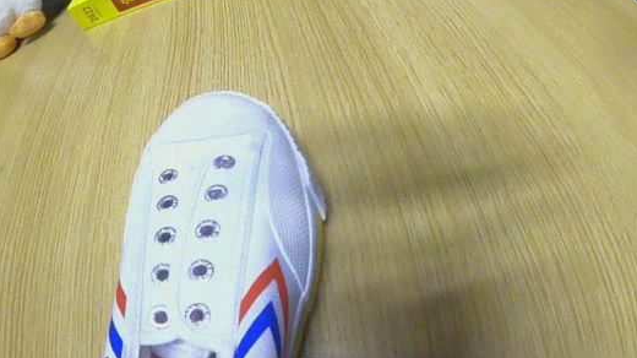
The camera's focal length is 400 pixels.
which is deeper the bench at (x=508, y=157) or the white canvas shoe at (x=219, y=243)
The bench.
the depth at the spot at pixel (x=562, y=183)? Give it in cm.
19.6 centimetres.
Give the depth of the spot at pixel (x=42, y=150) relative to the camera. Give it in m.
0.268 metres.
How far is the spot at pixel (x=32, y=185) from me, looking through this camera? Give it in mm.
248 millimetres.
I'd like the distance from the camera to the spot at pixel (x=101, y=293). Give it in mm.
192 millimetres.
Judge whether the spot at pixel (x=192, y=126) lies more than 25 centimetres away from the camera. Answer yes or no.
No.
